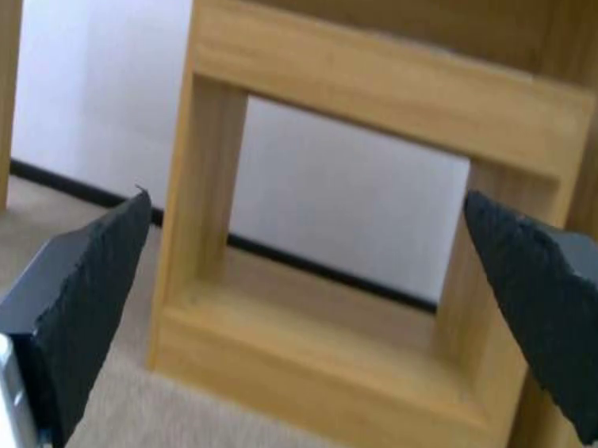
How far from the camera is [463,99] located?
0.55 meters

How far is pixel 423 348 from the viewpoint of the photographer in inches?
31.74

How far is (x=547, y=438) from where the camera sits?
0.61m

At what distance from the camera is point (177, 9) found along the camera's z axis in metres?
1.21

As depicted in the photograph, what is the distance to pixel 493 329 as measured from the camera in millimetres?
668

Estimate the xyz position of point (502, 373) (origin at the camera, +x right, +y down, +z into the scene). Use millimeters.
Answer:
(320, 177, 622)

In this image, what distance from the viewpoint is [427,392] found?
657 mm

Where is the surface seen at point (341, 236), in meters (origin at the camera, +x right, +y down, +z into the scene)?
(0.135, 0.031, 1.254)

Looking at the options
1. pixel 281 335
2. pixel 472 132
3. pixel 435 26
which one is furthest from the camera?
pixel 435 26

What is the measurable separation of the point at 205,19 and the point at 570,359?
0.58 meters

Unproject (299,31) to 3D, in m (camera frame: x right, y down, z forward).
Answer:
(0.000, -0.214, 0.559)

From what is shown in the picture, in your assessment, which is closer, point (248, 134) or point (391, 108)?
point (391, 108)

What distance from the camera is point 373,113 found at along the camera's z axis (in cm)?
56.3

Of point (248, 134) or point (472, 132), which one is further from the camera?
point (248, 134)

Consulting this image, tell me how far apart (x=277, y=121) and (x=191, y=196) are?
0.61 metres

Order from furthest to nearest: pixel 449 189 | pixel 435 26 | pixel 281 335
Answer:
pixel 449 189 → pixel 435 26 → pixel 281 335

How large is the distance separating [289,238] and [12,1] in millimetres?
931

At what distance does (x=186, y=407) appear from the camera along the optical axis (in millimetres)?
615

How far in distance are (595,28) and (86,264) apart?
2.785 ft

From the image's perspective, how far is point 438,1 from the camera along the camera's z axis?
0.86m

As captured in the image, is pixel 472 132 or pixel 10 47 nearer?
pixel 472 132

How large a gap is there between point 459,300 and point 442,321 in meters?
0.09

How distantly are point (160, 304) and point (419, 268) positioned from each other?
2.843ft
